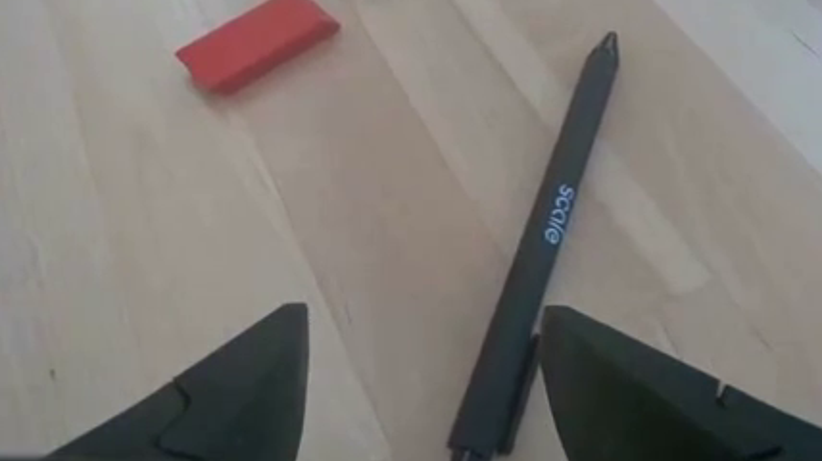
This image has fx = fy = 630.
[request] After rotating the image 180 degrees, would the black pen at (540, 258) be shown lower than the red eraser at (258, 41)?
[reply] No.
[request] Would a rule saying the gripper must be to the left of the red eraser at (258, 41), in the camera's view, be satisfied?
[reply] No.
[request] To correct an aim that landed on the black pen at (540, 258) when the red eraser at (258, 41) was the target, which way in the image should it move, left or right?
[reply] Left.
